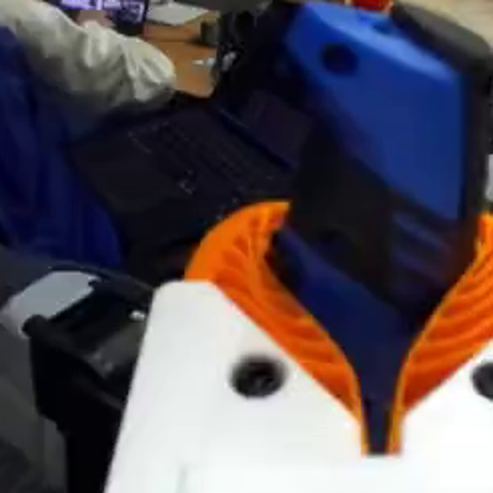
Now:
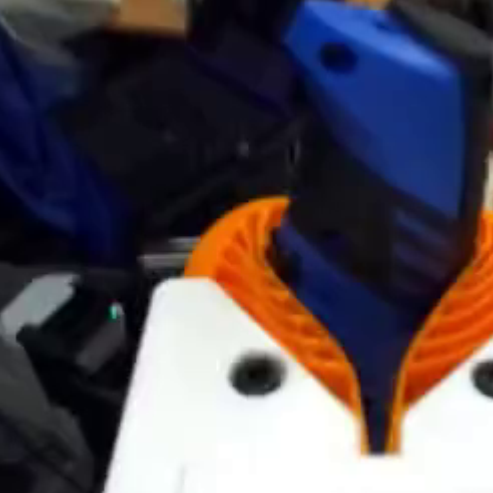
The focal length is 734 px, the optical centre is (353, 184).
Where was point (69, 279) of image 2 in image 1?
[87, 278]
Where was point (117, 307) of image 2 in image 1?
[138, 314]
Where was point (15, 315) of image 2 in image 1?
[24, 305]
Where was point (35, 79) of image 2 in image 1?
[48, 119]
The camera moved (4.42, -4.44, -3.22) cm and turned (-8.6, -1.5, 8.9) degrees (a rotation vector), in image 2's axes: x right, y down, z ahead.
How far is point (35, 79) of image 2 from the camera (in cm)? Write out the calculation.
Same point in image 1: (48, 119)
Lens distortion: small
With the camera's turn undone = (48, 119) rotated by (8.6, 1.5, -8.9) degrees = (49, 55)
Disparity in y = 55 − 79 = -24 px
Pixels from centre = 55 − 184 = -129 px
Depth = (focal length × move down − pixels from centre × move ahead) ÷ disparity = (734 × (-4.44) − (-129) × (-3.22)) ÷ (-24) = (-3258.96 − 415.38) ÷ (-24) = -3674.34 ÷ (-24) = 153.1 cm
